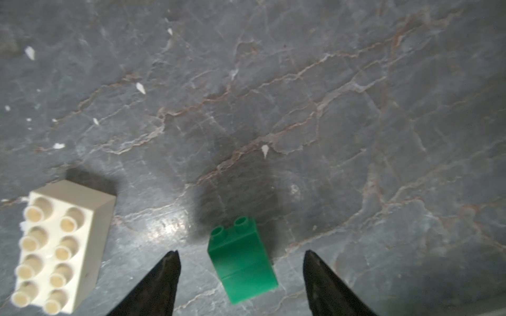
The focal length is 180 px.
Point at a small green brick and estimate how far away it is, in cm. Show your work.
Location: (236, 250)
Opposite edges: (215, 269), (265, 249)
Apparent span = √((265 - 215)² + (269 - 249)²) = 54 px
Real span ≈ 3.0 cm
Distance from the camera = focal length × real span / apparent span = 180 × 3.0 / 54 = 10.0 cm
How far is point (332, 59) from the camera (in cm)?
10.3
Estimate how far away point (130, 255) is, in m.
0.117
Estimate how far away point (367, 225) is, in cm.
12.2
